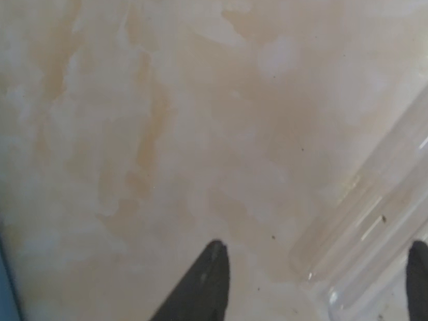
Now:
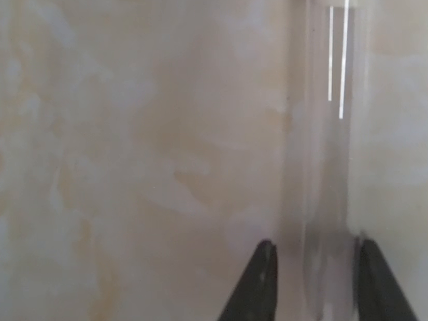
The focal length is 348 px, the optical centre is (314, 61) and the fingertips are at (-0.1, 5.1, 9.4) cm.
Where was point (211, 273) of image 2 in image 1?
[244, 95]
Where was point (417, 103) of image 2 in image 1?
out of view
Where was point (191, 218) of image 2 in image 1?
[233, 49]
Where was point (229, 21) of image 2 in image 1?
out of view
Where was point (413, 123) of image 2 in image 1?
out of view
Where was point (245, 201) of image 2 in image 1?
[275, 34]
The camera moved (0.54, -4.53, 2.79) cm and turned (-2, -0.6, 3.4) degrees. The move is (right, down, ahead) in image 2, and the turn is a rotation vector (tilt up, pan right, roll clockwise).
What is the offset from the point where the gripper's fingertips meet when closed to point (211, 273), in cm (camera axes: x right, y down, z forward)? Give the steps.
Match in image 1: (244, 95)
Lens distortion: small
With the camera's turn undone = (244, 95) rotated by (2, 0.6, -3.4) degrees = (250, 87)
Parallax in y = 87 − 273 = -186 px
Pixels from centre = 87 − 61 = 26 px
Depth = (focal length × move down − pixels from centre × move ahead) ÷ parallax = (348 × (-4.53) − 26 × 2.79) ÷ (-186) = (-1576.44 − 72.54) ÷ (-186) = -1648.98 ÷ (-186) = 8.9 cm
Right of the camera ≈ -2.6 cm
Down from the camera ≈ 5.0 cm
From the fingertips = (right, down, depth) − fingertips = (-2.6, 5.0, 8.9) − (-0.1, 5.1, 9.4) = (-2.5, -0.1, -0.5) cm
Would the fingertips close on that exact spot? maybe
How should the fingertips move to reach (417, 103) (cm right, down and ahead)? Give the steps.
Match in image 1: out of view, so can't triangulate
Estimated depth ≈ 7.7 cm
Right of the camera = (x − centre x) × depth ÷ focal length = (417 − 314) × 7.7 ÷ 348 = 2.3 cm
Down from the camera = (y − centre y) × depth ÷ focal length = (103 − 61) × 7.7 ÷ 348 = 0.9 cm
From the fingertips = (right, down, depth) − fingertips = (2.3, 0.9, 7.7) − (-0.1, 5.1, 9.4) = (2.4, -4.2, -1.7) cm
Would the fingertips close on that exact spot? no
